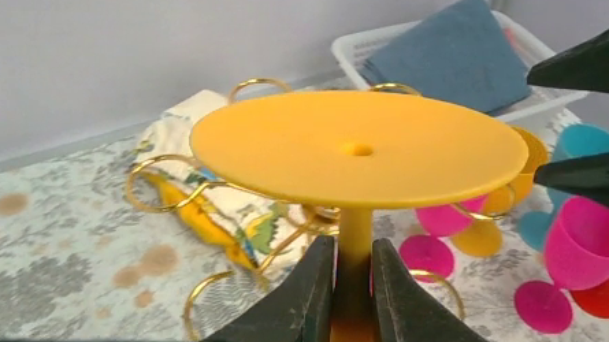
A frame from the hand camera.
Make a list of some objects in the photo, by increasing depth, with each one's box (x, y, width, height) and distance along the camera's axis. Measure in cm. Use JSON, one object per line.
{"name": "pink plastic cup", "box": [416, 194, 71, 43], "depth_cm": 58.2}
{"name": "patterned yellow cloth", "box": [134, 90, 174, 188], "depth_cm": 63.4}
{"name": "gold metal rack", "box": [126, 78, 375, 264], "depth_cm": 63.8}

